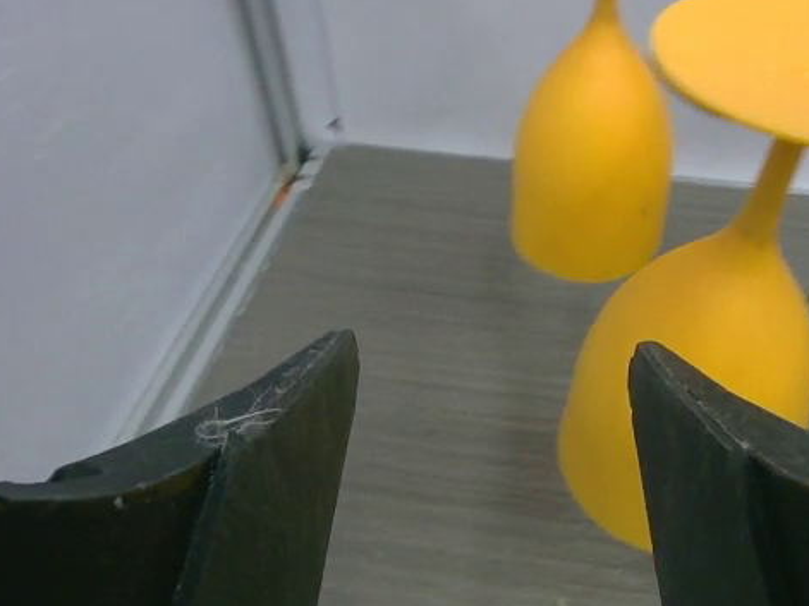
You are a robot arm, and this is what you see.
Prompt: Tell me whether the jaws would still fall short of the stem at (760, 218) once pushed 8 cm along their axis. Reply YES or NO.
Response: NO.

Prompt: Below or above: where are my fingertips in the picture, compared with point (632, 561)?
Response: Above.

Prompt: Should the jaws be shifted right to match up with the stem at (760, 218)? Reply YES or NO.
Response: YES.

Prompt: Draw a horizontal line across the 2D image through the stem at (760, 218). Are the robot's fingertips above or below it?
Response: Below.

